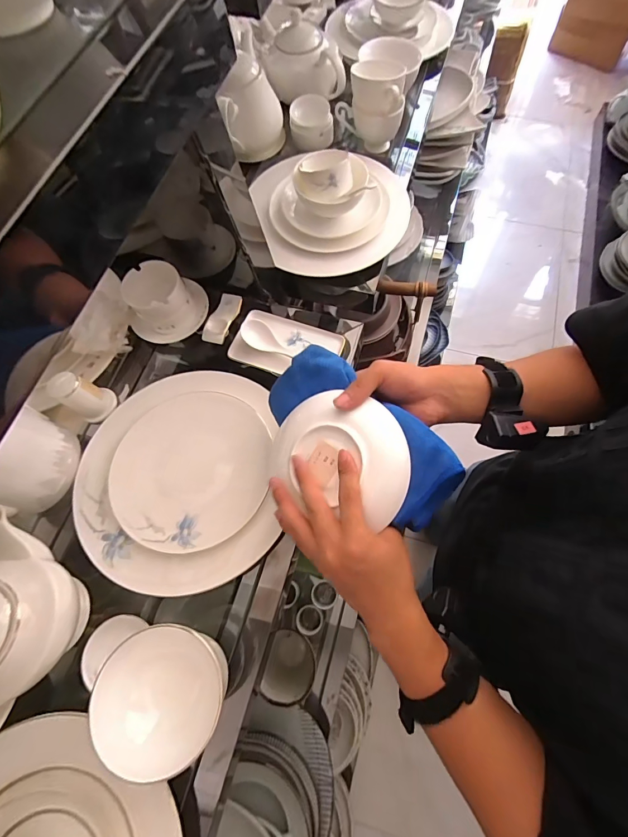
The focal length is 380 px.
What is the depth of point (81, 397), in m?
0.463
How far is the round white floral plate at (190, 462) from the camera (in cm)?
45.8
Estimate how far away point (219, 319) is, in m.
0.539
